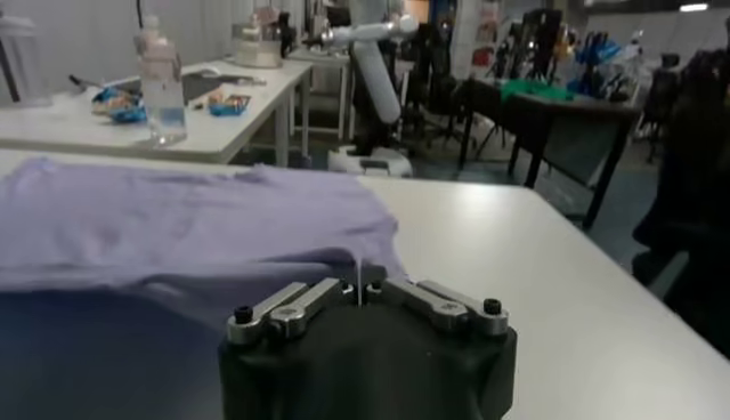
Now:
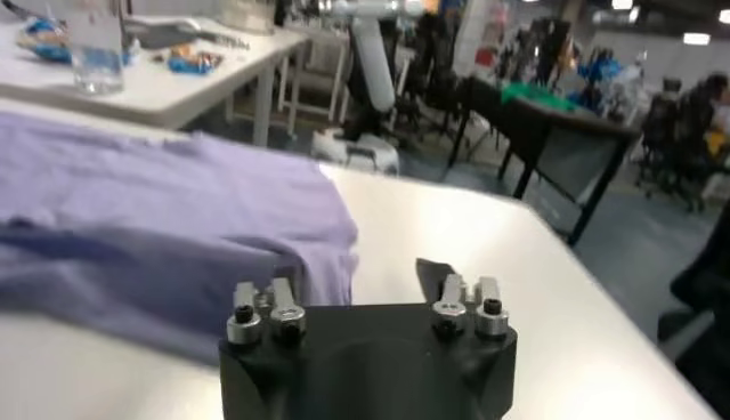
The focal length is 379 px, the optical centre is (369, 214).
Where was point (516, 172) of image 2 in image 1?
[525, 165]
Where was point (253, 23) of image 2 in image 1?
[263, 59]
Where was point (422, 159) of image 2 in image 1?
[433, 163]
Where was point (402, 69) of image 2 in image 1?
[402, 81]
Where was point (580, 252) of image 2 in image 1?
[595, 234]
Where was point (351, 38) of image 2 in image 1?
[352, 59]
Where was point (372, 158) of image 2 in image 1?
[386, 168]
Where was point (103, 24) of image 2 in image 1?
[171, 89]
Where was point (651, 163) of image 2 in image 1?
[660, 138]
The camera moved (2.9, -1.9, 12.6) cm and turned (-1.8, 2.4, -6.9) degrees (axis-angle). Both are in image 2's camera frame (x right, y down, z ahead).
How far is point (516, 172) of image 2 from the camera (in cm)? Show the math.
In image 1: (525, 165)
Lens distortion: small
With the camera's turn undone = (525, 165) rotated by (1.8, -2.4, 6.9) degrees = (513, 172)
Disparity in x = 513 - 516 = -3 px, too small to triangulate
Estimated depth ≈ 351.7 cm
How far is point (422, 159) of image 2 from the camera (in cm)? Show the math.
In image 1: (433, 163)
Lens distortion: small
With the camera's turn undone = (433, 163) rotated by (1.8, -2.4, 6.9) degrees = (423, 158)
Disparity in x = 423 - 422 = 1 px, too small to triangulate
Estimated depth ≈ 327.5 cm
